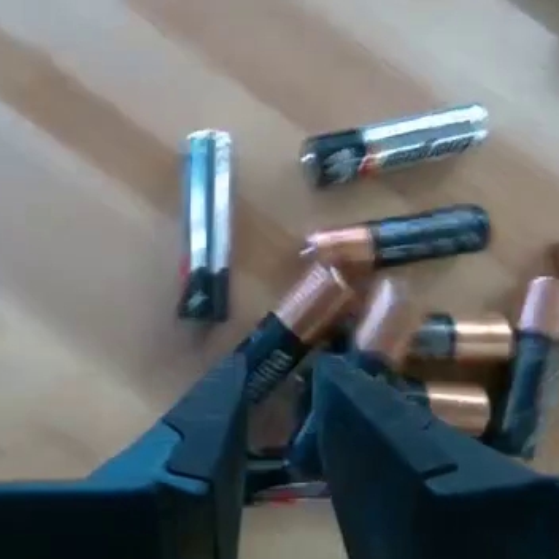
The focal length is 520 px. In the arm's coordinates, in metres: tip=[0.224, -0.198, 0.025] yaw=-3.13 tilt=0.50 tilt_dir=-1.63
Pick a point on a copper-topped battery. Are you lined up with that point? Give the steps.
Copper-topped battery: pixel (296, 318)
Spot straight below the gripper: (276, 372)
Gap right in the image ≈ 0.005 m
Gap up in the image ≈ 0.014 m
Image right, in the arm's axes = (cos(yaw), sin(yaw)) = (cos(-3.13), sin(-3.13)) = (-1.000, -0.012)
Image up, in the arm's axes = (-sin(yaw), cos(yaw)) = (0.012, -1.000)
Move = gap right × image right + gap up × image up = 0.005 × (-1.000, -0.012) + 0.014 × (0.012, -1.000) = (-0.005, -0.014) m
New position = tip + move = (0.224, -0.198) + (-0.005, -0.014) = (0.219, -0.212) m
Length of the move = √((-0.005)² + (-0.014)²) = 0.015 m
Lined up (within 0.02 m)? 0.015 < 0.02, so yes
